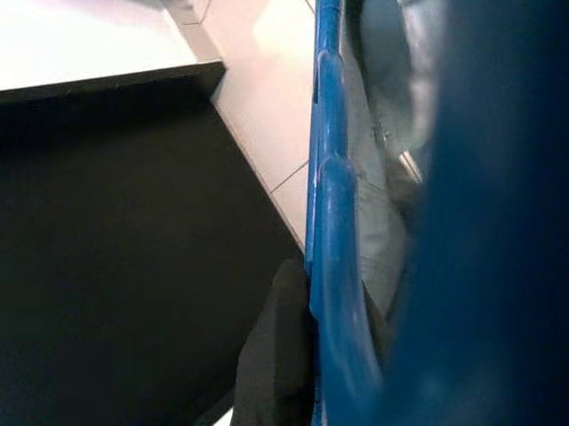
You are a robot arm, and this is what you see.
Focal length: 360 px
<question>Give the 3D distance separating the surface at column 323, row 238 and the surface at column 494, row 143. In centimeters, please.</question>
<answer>About 4.2 cm.</answer>
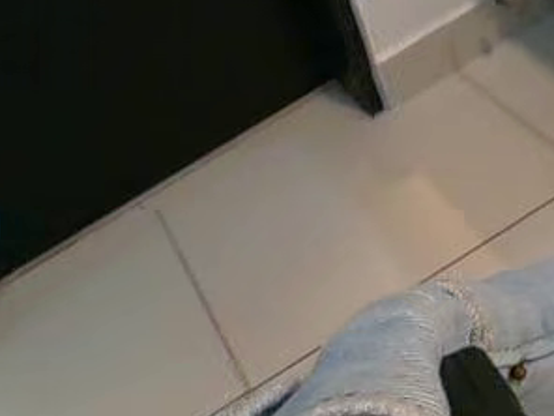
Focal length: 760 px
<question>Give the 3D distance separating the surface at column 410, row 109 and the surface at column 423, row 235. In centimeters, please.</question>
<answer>About 27.1 cm.</answer>
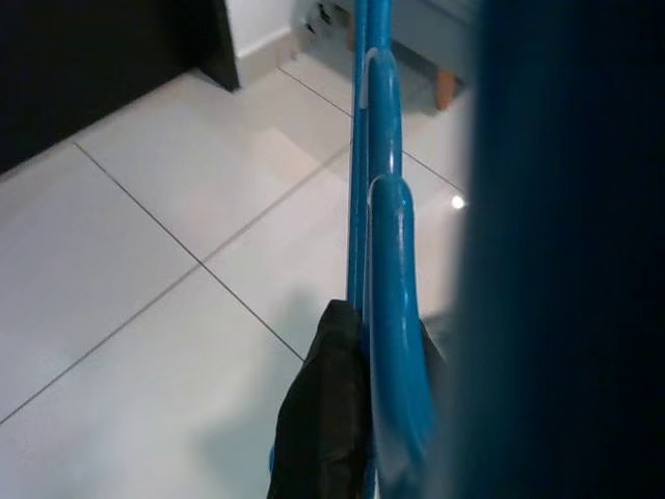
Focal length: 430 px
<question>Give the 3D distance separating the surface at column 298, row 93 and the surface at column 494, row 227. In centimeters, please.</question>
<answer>About 110.9 cm.</answer>
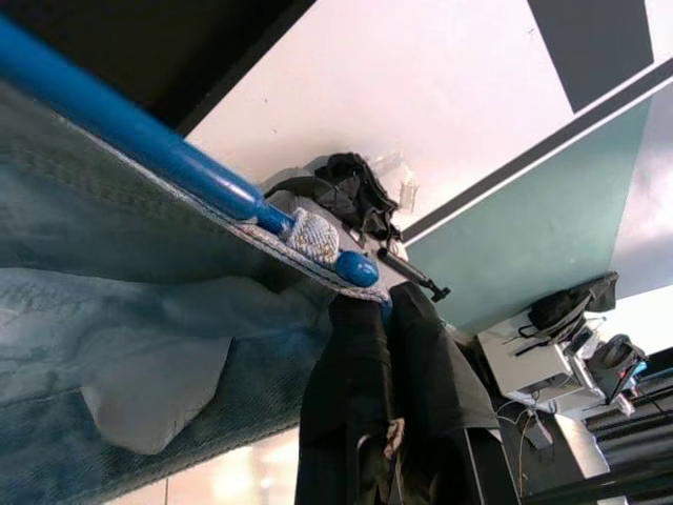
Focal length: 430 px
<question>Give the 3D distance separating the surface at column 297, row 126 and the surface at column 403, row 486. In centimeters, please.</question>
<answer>About 106.1 cm.</answer>
